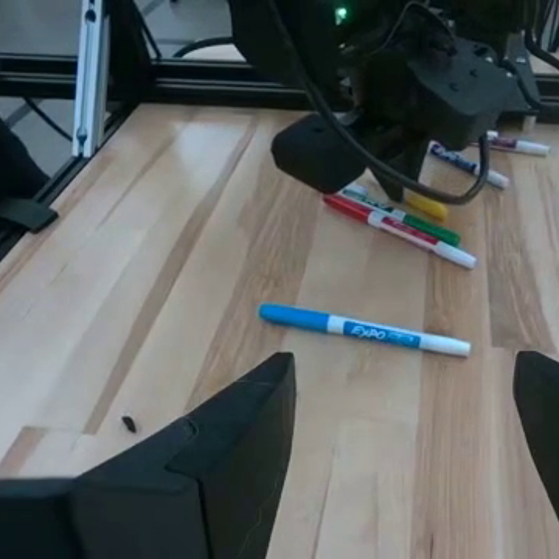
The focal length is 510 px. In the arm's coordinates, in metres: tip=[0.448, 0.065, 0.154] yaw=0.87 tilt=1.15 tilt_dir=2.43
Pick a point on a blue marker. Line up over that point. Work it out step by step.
Blue marker: pixel (315, 320)
Spot straight below the gripper: below the picture
Offset right in the picture ≈ -0.033 m
Offset up in the picture ≈ 0.146 m
Picture right, in the arm's axes = (cos(yaw), sin(yaw)) = (cos(0.87), sin(0.87)) = (0.645, 0.764)
Picture up, in the arm's axes = (-sin(yaw), cos(yaw)) = (-0.764, 0.645)
Move = offset right × picture right + offset up × picture up = -0.033 × (0.645, 0.764) + 0.146 × (-0.764, 0.645) = (-0.133, 0.069) m
Goal = tip + move = (0.448, 0.065) + (-0.133, 0.069) = (0.315, 0.134) m
Distance to move = √((-0.133)² + 0.069²) = 0.150 m
Already lined up (within 0.02 m)? 0.150 ≥ 0.02, so no
